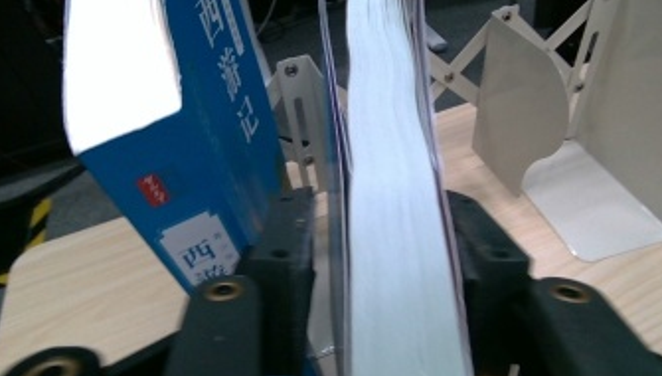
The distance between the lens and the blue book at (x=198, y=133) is 12 centimetres.
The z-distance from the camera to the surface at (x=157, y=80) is 12 centimetres.
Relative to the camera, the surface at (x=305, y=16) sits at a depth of 218 centimetres.
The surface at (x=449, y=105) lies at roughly 151 centimetres from the camera.
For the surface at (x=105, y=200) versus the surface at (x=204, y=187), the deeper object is the surface at (x=105, y=200).
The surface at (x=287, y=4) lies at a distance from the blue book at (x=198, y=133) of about 224 centimetres.
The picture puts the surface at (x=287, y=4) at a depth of 216 centimetres.
